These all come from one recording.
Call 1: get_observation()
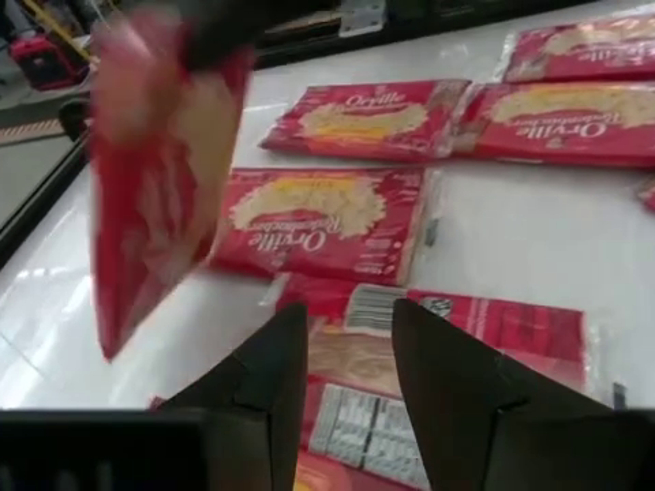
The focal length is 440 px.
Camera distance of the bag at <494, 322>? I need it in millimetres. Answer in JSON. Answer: {"value_mm": 216}
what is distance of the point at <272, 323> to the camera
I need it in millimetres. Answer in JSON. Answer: {"value_mm": 91}
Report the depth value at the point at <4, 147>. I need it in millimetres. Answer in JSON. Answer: {"value_mm": 3015}
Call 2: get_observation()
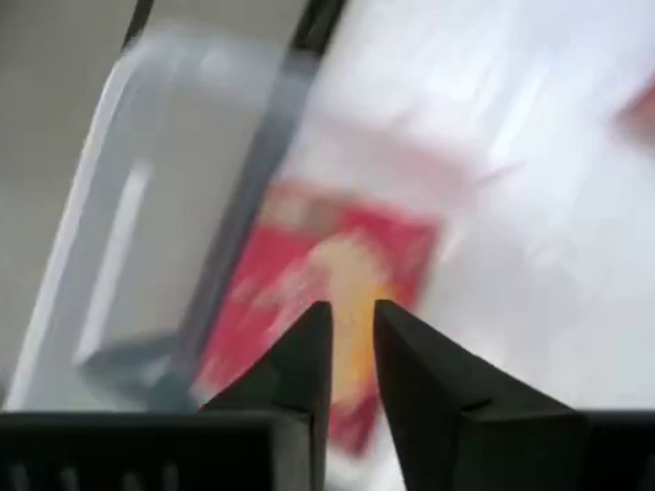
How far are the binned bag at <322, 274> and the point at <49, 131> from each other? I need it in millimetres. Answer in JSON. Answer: {"value_mm": 1632}
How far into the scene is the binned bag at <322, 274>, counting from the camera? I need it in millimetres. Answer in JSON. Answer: {"value_mm": 292}
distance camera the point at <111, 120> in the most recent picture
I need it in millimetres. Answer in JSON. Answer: {"value_mm": 198}
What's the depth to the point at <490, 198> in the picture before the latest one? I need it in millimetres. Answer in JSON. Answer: {"value_mm": 293}
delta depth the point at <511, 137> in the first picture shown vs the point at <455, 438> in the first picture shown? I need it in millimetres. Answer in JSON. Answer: {"value_mm": 239}
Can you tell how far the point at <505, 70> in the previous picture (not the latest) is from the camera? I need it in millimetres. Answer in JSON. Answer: {"value_mm": 386}
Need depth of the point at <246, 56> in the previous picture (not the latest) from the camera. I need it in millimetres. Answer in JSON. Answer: {"value_mm": 196}
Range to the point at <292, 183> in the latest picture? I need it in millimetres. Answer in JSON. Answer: {"value_mm": 320}
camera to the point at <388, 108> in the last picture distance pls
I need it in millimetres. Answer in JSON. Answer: {"value_mm": 308}
